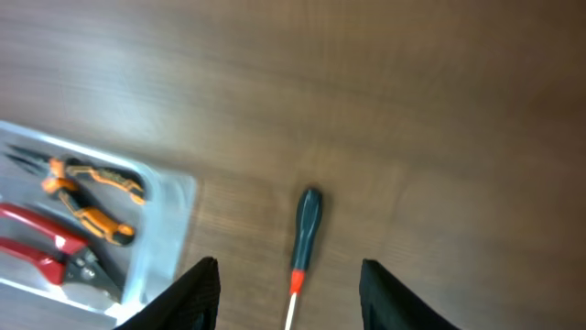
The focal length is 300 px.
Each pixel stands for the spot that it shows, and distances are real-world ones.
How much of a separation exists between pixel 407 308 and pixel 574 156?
31.1 centimetres

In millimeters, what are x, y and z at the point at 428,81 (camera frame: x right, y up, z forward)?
(129, 77, 275)

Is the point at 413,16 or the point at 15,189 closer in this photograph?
the point at 413,16

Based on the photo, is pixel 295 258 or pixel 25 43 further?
pixel 25 43

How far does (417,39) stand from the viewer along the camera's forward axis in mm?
276

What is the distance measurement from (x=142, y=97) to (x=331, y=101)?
0.186 meters

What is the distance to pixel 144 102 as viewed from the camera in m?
0.292

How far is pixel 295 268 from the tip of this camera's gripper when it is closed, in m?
0.183

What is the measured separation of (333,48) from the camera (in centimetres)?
28.1

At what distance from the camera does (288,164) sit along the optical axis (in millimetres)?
282

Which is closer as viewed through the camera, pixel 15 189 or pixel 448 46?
pixel 448 46

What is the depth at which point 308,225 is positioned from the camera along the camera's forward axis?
0.266 metres

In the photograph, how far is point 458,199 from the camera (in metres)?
0.272

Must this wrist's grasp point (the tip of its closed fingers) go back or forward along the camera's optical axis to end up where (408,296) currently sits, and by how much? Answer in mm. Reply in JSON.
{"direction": "back", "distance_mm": 27}

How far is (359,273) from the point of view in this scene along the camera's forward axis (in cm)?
27.6

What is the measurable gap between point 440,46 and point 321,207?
187mm

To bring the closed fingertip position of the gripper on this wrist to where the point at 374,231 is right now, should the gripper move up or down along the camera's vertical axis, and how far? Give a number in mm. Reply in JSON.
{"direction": "down", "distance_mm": 28}

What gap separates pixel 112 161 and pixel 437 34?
33.5cm

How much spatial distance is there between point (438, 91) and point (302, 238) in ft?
0.606

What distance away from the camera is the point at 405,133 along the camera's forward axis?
0.905ft

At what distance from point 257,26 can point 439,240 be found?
26.5cm

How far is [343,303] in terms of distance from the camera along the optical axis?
277mm

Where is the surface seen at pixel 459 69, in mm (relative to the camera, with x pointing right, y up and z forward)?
(157, 88, 274)

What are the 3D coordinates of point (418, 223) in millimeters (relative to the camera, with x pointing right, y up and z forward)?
(119, -55, 274)

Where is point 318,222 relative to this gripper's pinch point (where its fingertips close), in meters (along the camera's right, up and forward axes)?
(0.025, -0.018, 0.175)
